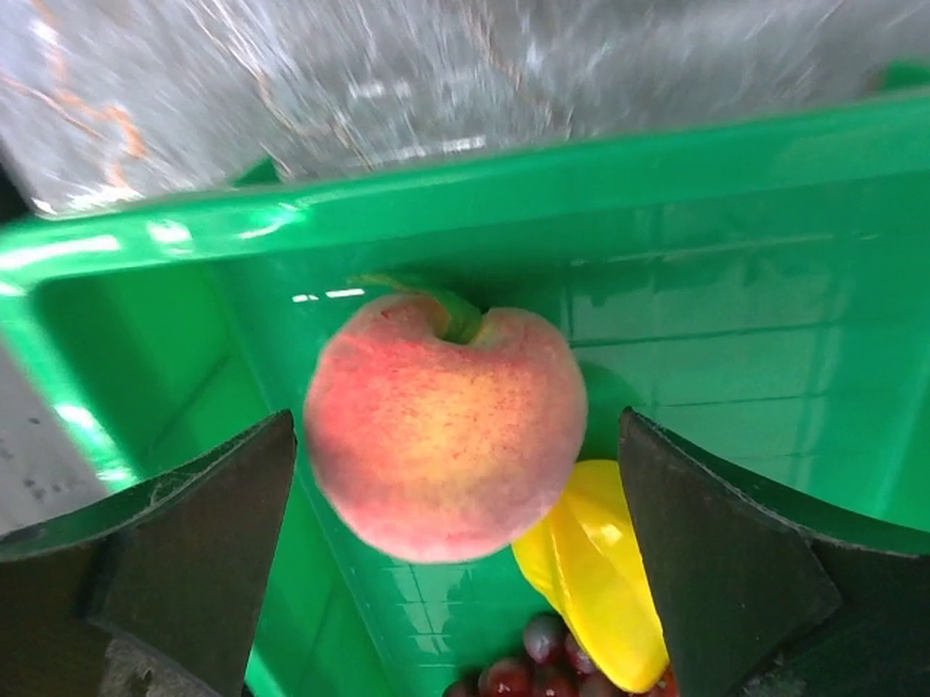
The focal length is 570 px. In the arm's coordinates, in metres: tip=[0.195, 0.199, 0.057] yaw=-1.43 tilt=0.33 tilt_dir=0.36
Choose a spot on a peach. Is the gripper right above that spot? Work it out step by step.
Peach: at (436, 423)
Going straight down, the gripper lands at: (455, 429)
Offset right in the picture ≈ -0.003 m
Offset up in the picture ≈ 0.016 m
Picture right, in the arm's axes = (cos(yaw), sin(yaw)) = (cos(-1.43), sin(-1.43)) = (0.140, -0.990)
Picture up, in the arm's axes = (-sin(yaw), cos(yaw)) = (0.990, 0.140)
Move = offset right × picture right + offset up × picture up = -0.003 × (0.140, -0.990) + 0.016 × (0.990, 0.140) = (0.015, 0.005) m
New position = tip + move = (0.195, 0.199) + (0.015, 0.005) = (0.210, 0.204) m
Distance to move = √(0.015² + 0.005²) = 0.016 m
Lined up (within 0.02 m)? 0.016 < 0.02, so yes
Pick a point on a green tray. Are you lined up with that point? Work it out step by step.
Green tray: at (754, 276)
Going straight down, the gripper lands at: (455, 429)
Offset right in the picture ≈ 0.084 m
Offset up in the picture ≈ 0.029 m
Picture right, in the arm's axes = (cos(yaw), sin(yaw)) = (cos(-1.43), sin(-1.43)) = (0.140, -0.990)
Picture up, in the arm's axes = (-sin(yaw), cos(yaw)) = (0.990, 0.140)
Move = offset right × picture right + offset up × picture up = 0.084 × (0.140, -0.990) + 0.029 × (0.990, 0.140) = (0.040, -0.079) m
New position = tip + move = (0.195, 0.199) + (0.040, -0.079) = (0.235, 0.120) m
Distance to move = √(0.040² + (-0.079)²) = 0.089 m
Lined up (within 0.02 m)? 0.089 ≥ 0.02, so no
